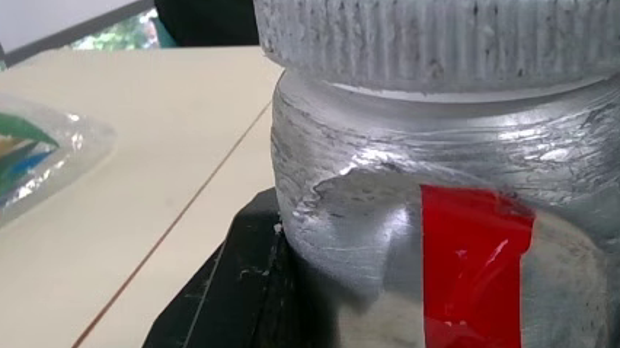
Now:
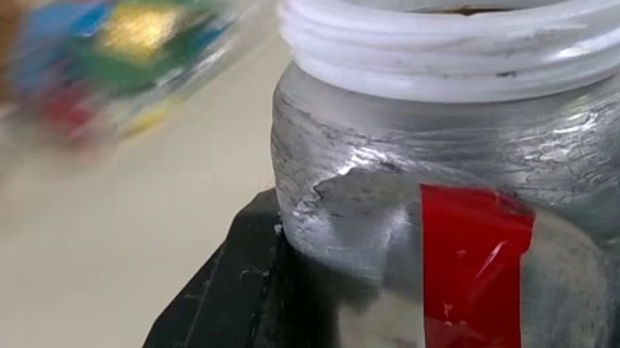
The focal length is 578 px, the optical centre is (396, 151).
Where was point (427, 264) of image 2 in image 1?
on the gripper
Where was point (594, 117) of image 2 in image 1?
moved
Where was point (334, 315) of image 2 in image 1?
on the gripper
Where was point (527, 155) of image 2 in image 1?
moved
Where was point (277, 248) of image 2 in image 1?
on the gripper
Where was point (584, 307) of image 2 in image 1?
on the gripper
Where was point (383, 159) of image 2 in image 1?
moved
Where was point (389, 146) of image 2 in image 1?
moved
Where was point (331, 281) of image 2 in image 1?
on the gripper
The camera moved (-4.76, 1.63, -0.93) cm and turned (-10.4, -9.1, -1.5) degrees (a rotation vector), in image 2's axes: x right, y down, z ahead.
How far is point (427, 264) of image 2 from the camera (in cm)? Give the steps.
Same point in image 1: it moves with the camera, so can't triangulate
Depth by eye: about 6.1 cm
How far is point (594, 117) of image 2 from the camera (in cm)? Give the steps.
Same point in image 1: it moved, so can't triangulate
Depth by eye: about 6.0 cm
